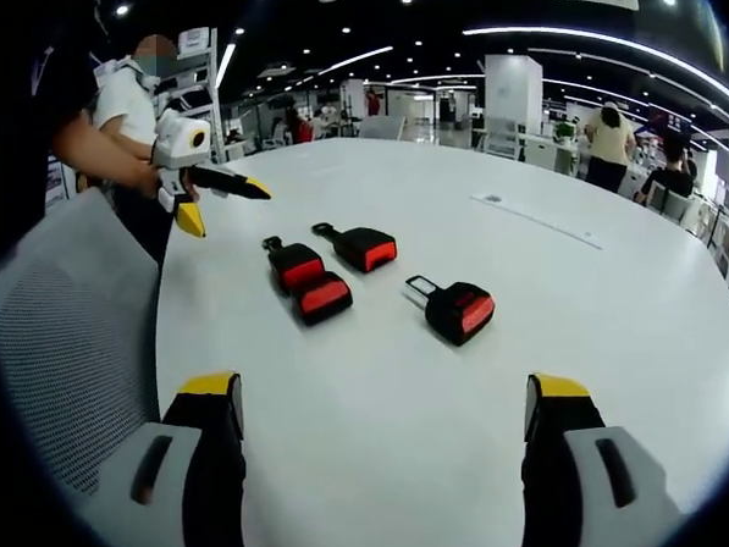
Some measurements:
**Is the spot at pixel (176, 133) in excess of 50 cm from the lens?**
nope

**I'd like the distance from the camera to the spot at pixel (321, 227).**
approximately 40.0 cm

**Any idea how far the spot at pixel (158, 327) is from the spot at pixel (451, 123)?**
approximately 580.7 cm

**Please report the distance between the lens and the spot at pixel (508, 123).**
approximately 340.3 cm

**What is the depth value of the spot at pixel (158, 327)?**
approximately 23.8 cm

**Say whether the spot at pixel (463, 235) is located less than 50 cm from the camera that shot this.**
yep

